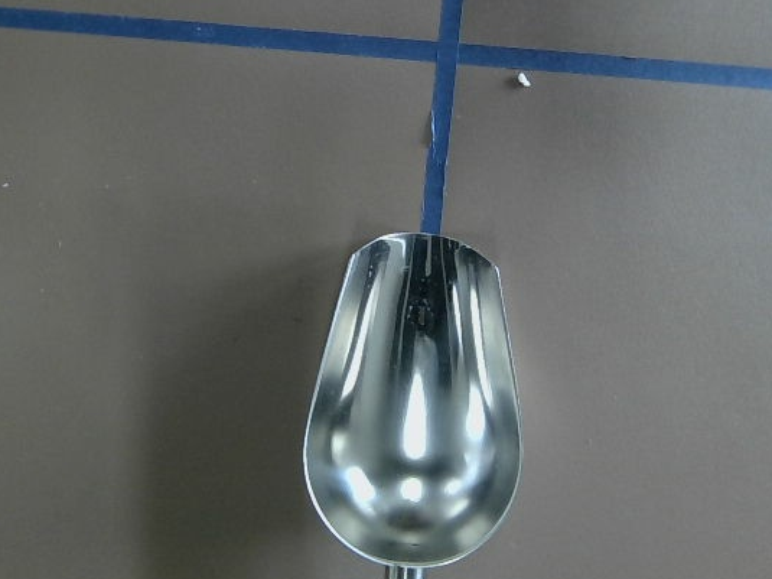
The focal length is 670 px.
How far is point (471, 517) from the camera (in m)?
0.307
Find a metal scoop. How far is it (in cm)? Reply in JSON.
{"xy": [411, 433], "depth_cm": 30.4}
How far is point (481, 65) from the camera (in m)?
0.326
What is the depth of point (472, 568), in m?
0.340
